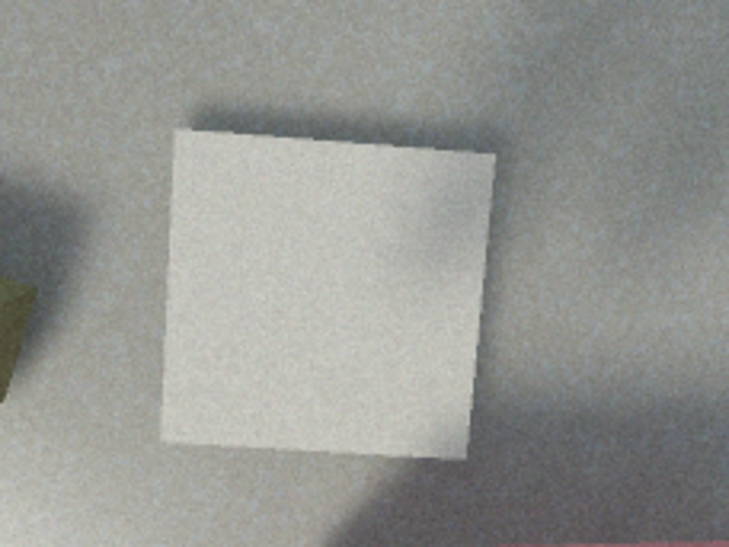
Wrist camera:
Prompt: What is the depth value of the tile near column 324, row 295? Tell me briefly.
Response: About 21.5 centimetres from the camera.

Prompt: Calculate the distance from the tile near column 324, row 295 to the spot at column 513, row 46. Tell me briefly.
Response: Somewhere around 7.7 centimetres.

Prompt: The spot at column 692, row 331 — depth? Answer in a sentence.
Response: The depth is 23.0 centimetres.

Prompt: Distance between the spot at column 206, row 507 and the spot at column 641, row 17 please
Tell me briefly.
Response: Approximately 16.7 centimetres.

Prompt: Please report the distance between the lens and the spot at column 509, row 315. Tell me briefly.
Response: Estimated at 22.7 centimetres.

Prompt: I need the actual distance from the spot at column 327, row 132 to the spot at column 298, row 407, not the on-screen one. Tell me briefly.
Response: Just about 6.9 centimetres.

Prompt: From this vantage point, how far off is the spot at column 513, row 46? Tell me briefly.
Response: 21.9 centimetres from the camera.

